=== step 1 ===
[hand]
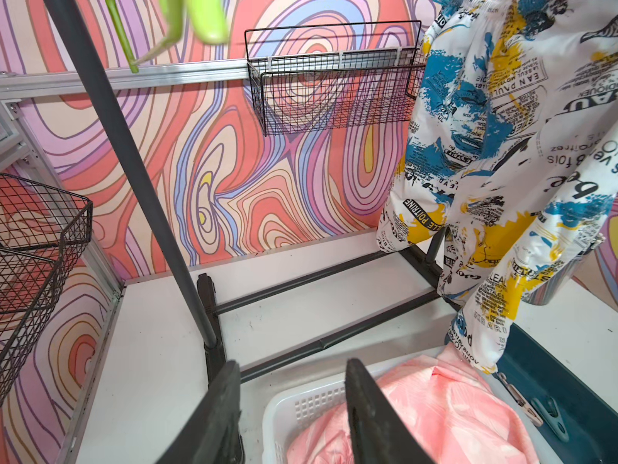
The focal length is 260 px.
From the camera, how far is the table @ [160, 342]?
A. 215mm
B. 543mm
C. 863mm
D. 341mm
B

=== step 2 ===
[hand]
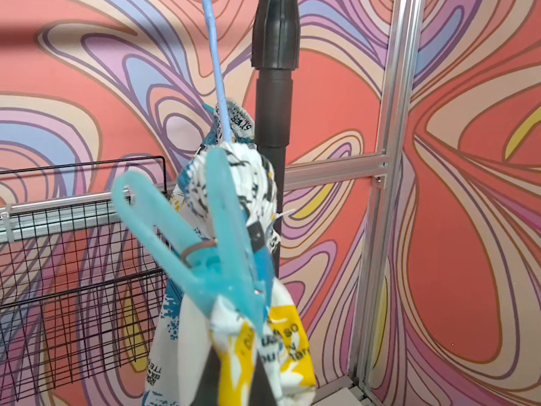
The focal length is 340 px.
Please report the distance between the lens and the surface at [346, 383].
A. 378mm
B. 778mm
B

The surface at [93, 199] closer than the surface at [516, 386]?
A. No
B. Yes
B

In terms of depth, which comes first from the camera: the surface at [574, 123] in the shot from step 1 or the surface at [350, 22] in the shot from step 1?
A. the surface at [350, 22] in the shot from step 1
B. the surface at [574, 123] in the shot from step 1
B

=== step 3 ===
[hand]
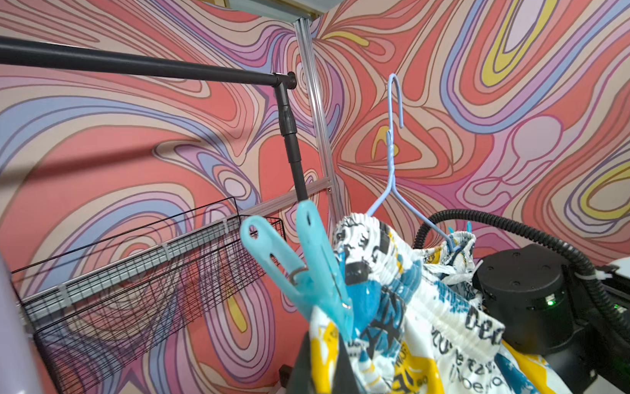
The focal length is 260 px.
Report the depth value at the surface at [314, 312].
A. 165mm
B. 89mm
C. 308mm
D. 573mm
B

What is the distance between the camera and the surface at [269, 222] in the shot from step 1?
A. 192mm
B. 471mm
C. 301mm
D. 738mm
D

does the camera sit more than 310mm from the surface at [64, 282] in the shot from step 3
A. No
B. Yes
B

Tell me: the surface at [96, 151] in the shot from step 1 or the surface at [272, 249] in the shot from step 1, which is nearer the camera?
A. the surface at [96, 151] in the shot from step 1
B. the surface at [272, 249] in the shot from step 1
A

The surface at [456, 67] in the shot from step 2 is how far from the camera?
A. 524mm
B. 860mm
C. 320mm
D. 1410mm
A

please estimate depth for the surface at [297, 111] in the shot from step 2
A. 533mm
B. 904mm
A

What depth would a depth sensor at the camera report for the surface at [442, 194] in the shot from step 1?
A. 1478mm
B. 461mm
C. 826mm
B

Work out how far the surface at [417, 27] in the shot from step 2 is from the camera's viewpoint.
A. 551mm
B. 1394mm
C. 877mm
A

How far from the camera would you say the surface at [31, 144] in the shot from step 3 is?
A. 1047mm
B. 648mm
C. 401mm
C

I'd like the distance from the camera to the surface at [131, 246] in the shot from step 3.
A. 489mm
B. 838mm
A

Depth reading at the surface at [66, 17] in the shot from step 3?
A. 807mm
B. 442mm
B

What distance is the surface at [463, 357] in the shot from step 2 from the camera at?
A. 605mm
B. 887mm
A

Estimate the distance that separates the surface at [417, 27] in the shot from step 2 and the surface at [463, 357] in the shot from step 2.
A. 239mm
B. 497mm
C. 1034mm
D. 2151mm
B

